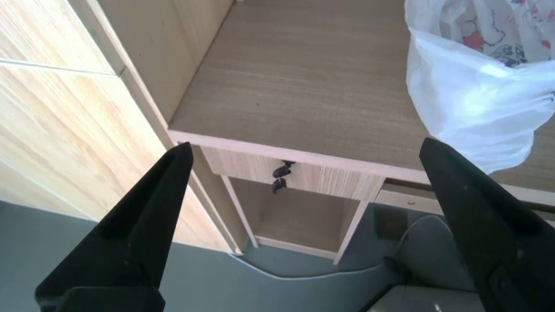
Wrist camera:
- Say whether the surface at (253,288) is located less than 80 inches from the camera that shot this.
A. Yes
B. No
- A
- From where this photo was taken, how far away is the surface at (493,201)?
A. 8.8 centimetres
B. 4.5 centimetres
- A
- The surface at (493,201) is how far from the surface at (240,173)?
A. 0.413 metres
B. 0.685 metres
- A
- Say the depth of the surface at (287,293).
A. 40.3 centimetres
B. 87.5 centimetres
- B
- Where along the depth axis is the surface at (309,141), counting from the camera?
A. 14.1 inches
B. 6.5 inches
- A
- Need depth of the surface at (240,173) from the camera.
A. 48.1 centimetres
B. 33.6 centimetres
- A
